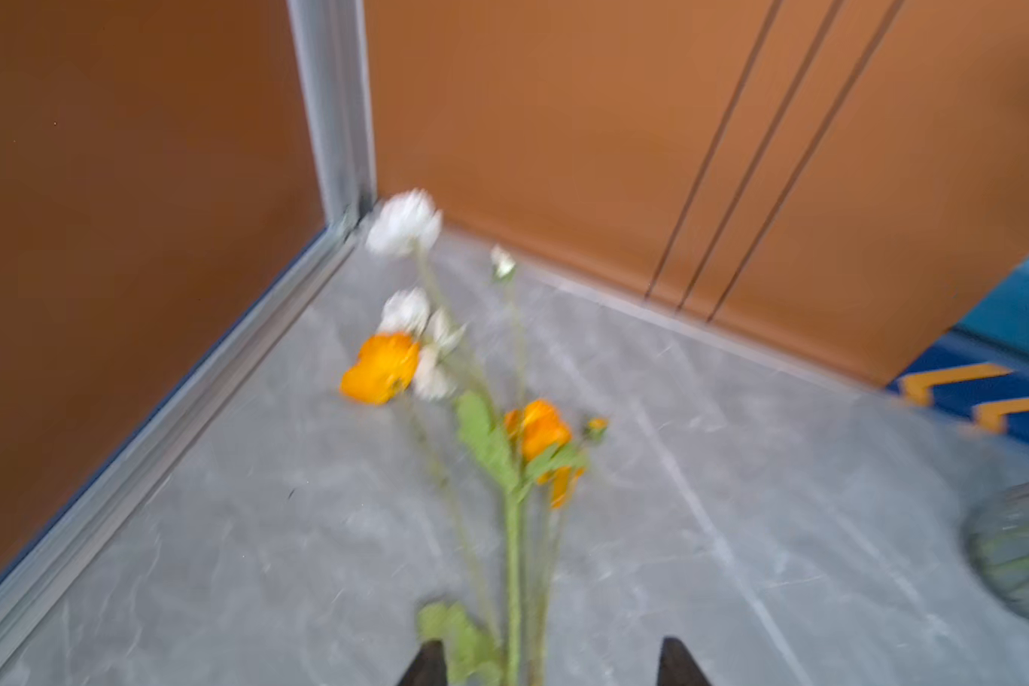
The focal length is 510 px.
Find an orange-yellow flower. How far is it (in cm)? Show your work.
Location: (384, 371)
Endpoints: (362, 402), (405, 334)
Span in the image = sqrt((405 - 362)**2 + (402 - 334)**2) = 80 px
True span ~ 5.8 cm
Distance = focal length * true span / span in the image = 510 * 5.8 / 80 = 37.0 cm
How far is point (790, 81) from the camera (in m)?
0.386
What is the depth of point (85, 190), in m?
0.292
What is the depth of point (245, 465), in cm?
35.2
